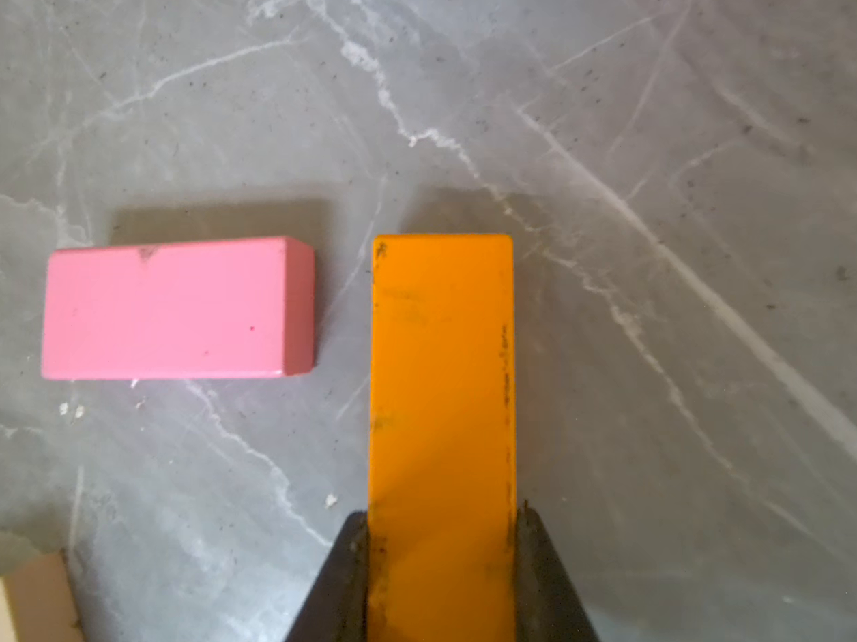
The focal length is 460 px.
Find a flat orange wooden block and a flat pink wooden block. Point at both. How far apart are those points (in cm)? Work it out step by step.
Flat orange wooden block: pixel (441, 360), depth ≈ 8.4 cm
Flat pink wooden block: pixel (175, 306), depth ≈ 10.4 cm
Difference across the image ≈ 6.1 cm
Depth difference = 10.4 - 8.4 = 2.0 cm
Distance = √(difference across the image² + depth difference²) = √(6.1² + 2.0²) = 6.4 cm
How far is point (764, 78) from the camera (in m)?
0.104
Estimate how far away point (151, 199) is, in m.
0.126
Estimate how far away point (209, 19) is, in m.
0.130
